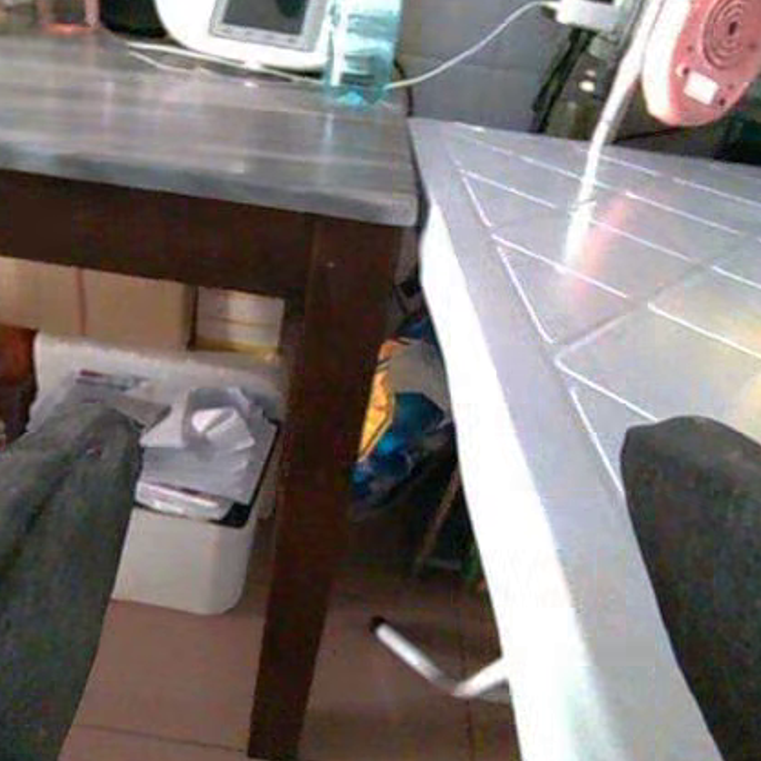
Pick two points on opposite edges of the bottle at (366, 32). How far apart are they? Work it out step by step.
Real size: about 6.4 cm
Edges: (333, 28), (397, 37)
Apparent size = sqrt((397 - 333)^2 + (37 - 28)^2) = 65 px
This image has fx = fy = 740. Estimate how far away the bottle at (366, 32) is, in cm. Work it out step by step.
Depth = focal length * real size / apparent size = 740 * 6.4 / 65 = 72.9 cm
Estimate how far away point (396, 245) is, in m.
0.514
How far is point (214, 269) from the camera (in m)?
0.553
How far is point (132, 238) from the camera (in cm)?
54.4
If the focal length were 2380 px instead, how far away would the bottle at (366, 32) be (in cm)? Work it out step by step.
Depth = focal length * real size / apparent size = 2380 * 6.4 / 65 = 234.3 cm
